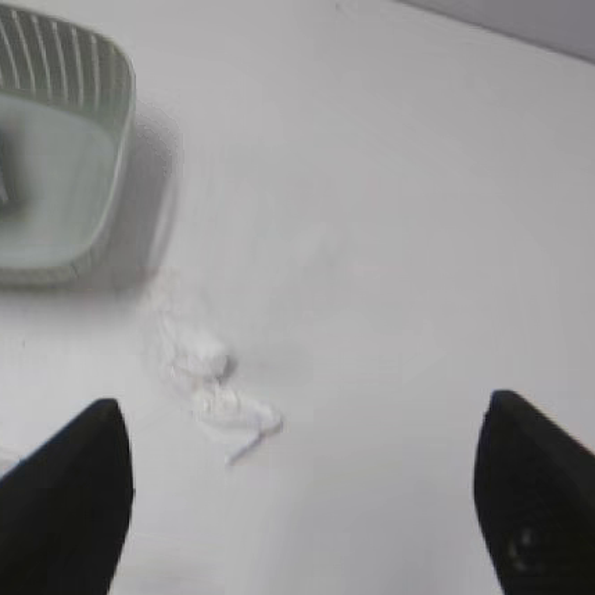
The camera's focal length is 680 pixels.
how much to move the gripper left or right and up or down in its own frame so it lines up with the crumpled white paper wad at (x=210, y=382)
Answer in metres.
0.059 metres left; 0.148 metres down
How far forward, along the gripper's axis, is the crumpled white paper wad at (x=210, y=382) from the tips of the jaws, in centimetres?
Around 27.4 centimetres
